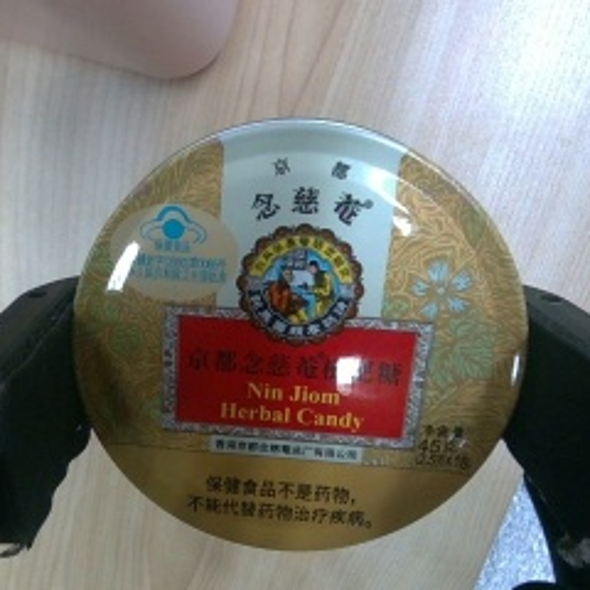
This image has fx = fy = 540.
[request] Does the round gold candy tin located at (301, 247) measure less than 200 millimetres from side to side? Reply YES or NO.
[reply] YES
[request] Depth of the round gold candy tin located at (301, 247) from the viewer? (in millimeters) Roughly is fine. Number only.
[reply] 77
